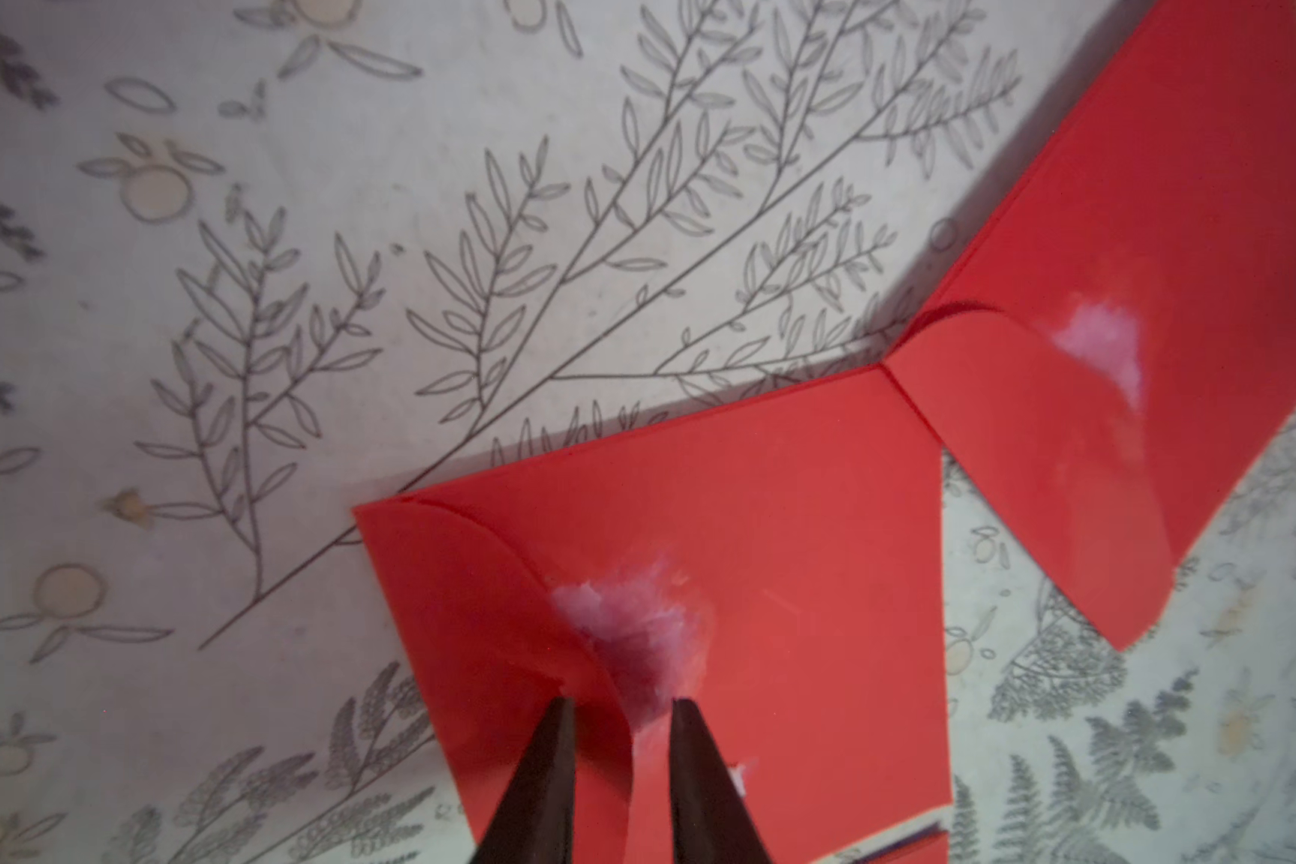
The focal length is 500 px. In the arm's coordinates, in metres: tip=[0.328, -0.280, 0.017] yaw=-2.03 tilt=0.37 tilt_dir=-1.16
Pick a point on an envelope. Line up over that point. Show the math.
Envelope: at (710, 555)
Spot straight below the gripper: (636, 716)
Offset right in the picture ≈ 0.016 m
Offset up in the picture ≈ 0.027 m
Picture right, in the arm's axes = (cos(yaw), sin(yaw)) = (cos(-2.03), sin(-2.03)) = (-0.443, -0.896)
Picture up, in the arm's axes = (-sin(yaw), cos(yaw)) = (0.896, -0.443)
Move = offset right * picture right + offset up * picture up = 0.016 * (-0.443, -0.896) + 0.027 * (0.896, -0.443) = (0.017, -0.026) m
New position = tip + move = (0.328, -0.280) + (0.017, -0.026) = (0.345, -0.306) m
Length of the move = sqrt(0.017^2 + (-0.026)^2) = 0.031 m
Already lined up (within 0.02 m)? 0.031 >= 0.02, so no
